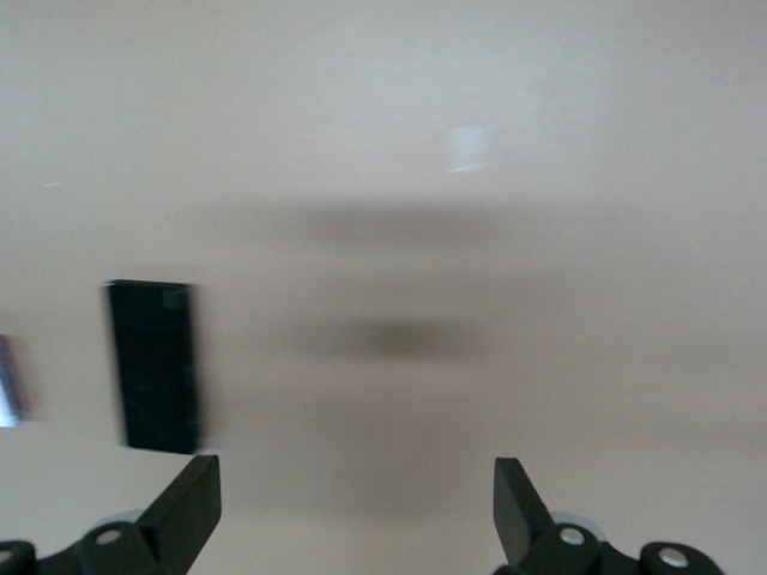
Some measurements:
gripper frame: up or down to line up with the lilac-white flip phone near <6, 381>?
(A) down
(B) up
A
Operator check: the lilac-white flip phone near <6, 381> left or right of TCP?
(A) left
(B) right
A
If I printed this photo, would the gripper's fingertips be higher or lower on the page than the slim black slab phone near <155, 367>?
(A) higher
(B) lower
B
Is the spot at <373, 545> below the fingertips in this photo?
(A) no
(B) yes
B
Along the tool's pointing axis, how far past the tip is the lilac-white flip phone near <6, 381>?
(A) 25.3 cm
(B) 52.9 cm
A
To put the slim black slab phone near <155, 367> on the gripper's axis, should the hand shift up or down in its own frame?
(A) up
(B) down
B
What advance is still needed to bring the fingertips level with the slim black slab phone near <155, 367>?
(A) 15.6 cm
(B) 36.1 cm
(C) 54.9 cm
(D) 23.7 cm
D
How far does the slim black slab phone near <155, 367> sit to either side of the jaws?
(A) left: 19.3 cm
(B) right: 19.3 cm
A
